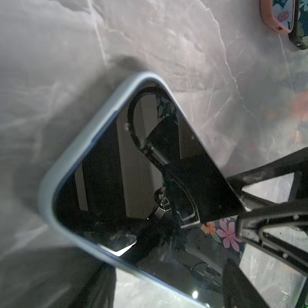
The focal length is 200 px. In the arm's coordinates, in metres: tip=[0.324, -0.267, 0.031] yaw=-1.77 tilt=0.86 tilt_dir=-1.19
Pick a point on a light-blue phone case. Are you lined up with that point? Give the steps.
Light-blue phone case: pixel (58, 174)
Going straight down, the gripper lands at: (150, 261)
Gap right in the image ≈ -0.041 m
Gap up in the image ≈ 0.045 m
Image right, in the arm's axes = (cos(yaw), sin(yaw)) = (cos(-1.77), sin(-1.77)) = (-0.198, -0.980)
Image up, in the arm's axes = (-sin(yaw), cos(yaw)) = (0.980, -0.198)
Move = gap right * image right + gap up * image up = -0.041 * (-0.198, -0.980) + 0.045 * (0.980, -0.198) = (0.052, 0.031) m
New position = tip + move = (0.324, -0.267) + (0.052, 0.031) = (0.376, -0.236) m
Distance to move = sqrt(0.052^2 + 0.031^2) = 0.061 m
Lined up (within 0.02 m)? 0.061 >= 0.02, so no
